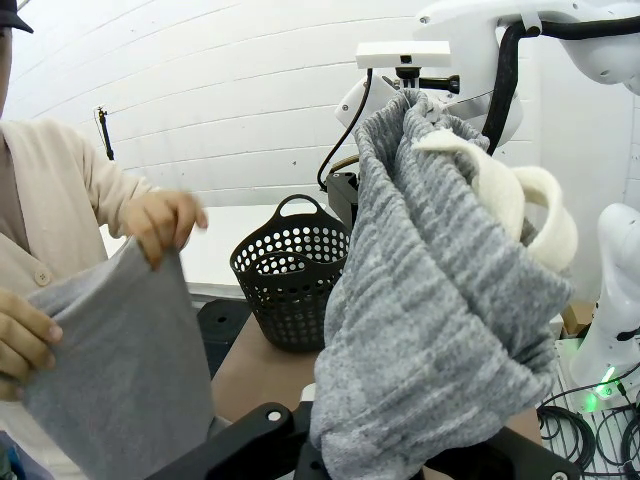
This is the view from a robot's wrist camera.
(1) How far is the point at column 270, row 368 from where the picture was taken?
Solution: Around 2.2ft.
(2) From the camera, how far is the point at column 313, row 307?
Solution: Around 2.1ft.
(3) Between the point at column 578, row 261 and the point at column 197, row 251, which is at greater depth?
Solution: The point at column 578, row 261.
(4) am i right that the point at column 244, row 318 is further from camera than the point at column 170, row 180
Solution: No.
